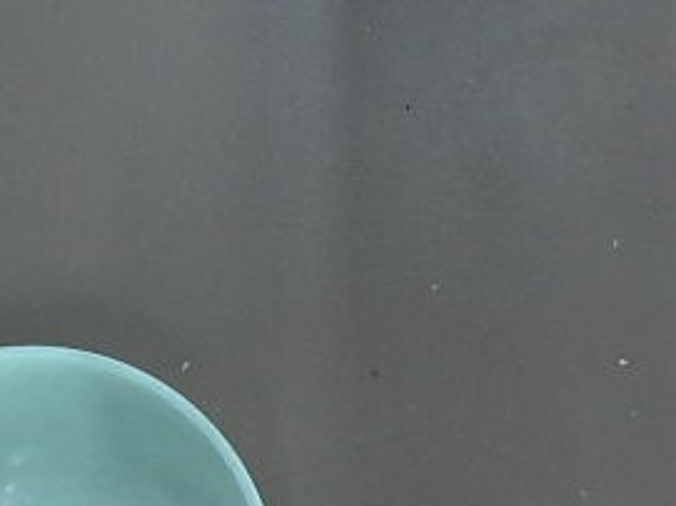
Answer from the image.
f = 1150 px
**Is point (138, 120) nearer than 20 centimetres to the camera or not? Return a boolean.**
False

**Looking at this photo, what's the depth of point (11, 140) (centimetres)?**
About 38.2 centimetres

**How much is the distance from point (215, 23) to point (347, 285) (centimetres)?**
About 9.9 centimetres

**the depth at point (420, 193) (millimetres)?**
About 365 millimetres

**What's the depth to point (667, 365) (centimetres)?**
About 34.3 centimetres

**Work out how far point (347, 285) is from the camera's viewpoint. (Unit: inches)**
About 14.1 inches

